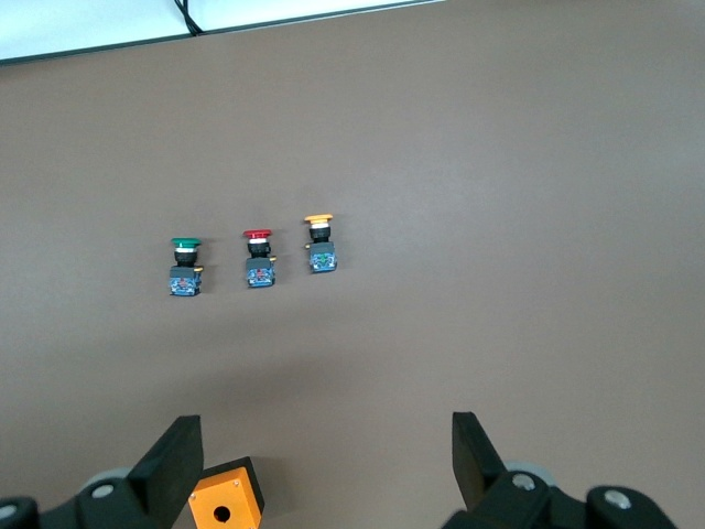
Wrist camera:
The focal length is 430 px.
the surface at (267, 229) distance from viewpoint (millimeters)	581
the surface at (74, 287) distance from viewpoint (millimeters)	594
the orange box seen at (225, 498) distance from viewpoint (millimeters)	544
